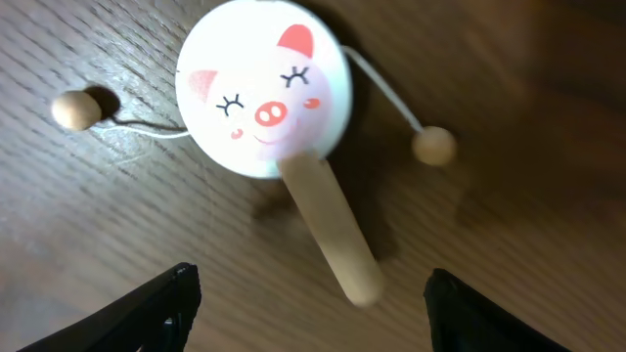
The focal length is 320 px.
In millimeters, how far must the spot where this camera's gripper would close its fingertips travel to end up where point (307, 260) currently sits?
27

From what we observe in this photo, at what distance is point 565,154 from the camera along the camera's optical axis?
10.2cm

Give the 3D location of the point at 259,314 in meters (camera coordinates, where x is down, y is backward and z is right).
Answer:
(0.059, -0.133, -0.021)

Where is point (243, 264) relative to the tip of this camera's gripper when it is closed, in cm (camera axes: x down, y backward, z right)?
(0.0, -2.8, -2.6)

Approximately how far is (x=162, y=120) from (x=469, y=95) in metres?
0.10

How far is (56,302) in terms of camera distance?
133 mm

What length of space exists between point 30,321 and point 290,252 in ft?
0.40

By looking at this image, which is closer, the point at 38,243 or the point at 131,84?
the point at 131,84

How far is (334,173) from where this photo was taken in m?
0.11

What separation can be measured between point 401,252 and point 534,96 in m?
0.07

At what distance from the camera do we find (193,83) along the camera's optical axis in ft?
0.29

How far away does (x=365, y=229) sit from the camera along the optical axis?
11.5cm

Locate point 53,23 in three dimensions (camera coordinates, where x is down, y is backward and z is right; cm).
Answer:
(-4.3, -9.0, -7.4)

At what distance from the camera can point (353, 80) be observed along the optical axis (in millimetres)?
94

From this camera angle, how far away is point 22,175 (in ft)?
0.36

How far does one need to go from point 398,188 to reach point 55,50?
0.376 feet

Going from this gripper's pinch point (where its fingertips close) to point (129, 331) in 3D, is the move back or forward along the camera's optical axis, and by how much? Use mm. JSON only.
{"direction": "back", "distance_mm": 33}

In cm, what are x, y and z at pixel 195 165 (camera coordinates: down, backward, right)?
(-0.3, -10.7, -3.9)

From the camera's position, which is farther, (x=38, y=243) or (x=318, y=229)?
(x=38, y=243)

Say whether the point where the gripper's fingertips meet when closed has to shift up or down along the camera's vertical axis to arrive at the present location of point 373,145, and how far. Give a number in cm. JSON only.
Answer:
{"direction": "up", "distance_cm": 4.4}

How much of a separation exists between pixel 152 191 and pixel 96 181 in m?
0.02

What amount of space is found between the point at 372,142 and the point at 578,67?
0.06 metres

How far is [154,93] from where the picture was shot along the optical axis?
3.84 inches

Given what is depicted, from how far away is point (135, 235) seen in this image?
118 mm
